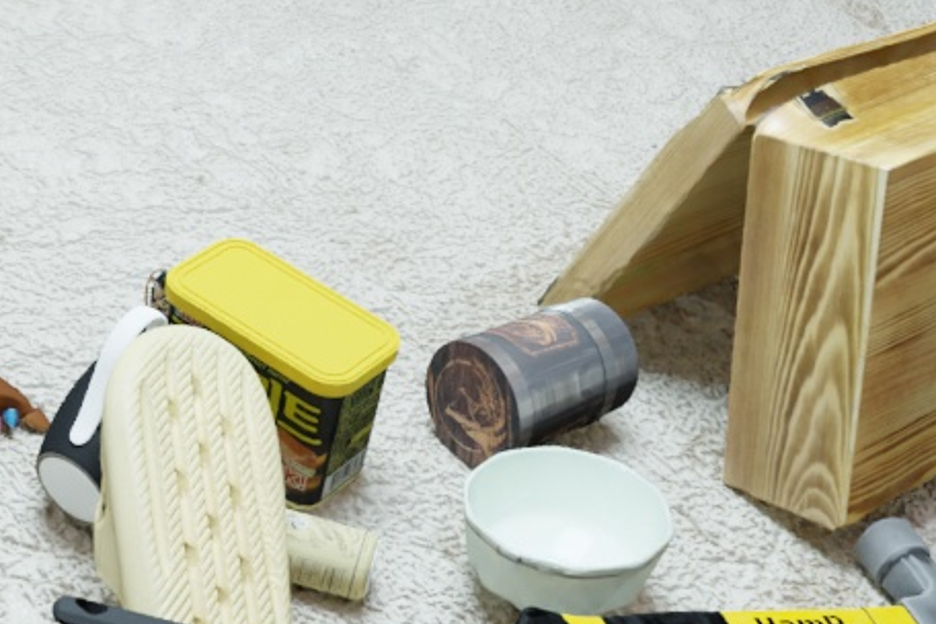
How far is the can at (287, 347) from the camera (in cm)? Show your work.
Endpoints: (205, 247), (359, 474)
True size ≈ 15.8 cm
Size in pixels = √((359 − 205)² + (474 − 247)²) = 274 px
Focal length ≈ 1880 px
Distance from the camera = focal length × true size / size in pixels = 1880 × 15.8 / 274 = 108.4 cm
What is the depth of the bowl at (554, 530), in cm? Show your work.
Endpoints: (462, 530), (673, 530)
True size ≈ 11.7 cm
Size in pixels = 673 − 462 = 211 px
Distance from the camera = focal length × true size / size in pixels = 1880 × 11.7 / 211 = 104.2 cm
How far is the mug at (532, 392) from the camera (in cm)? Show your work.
Endpoints: (431, 417), (634, 340)
True size ≈ 13.3 cm
Size in pixels = √((634 − 431)² + (417 − 340)²) = 217 px
Distance from the camera = focal length × true size / size in pixels = 1880 × 13.3 / 217 = 115.2 cm
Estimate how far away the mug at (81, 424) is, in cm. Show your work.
Endpoints: (146, 305), (69, 516)
True size ≈ 12.3 cm
Size in pixels = √((146 − 69)² + (516 − 305)²) = 225 px
Distance from the camera = focal length × true size / size in pixels = 1880 × 12.3 / 225 = 102.8 cm
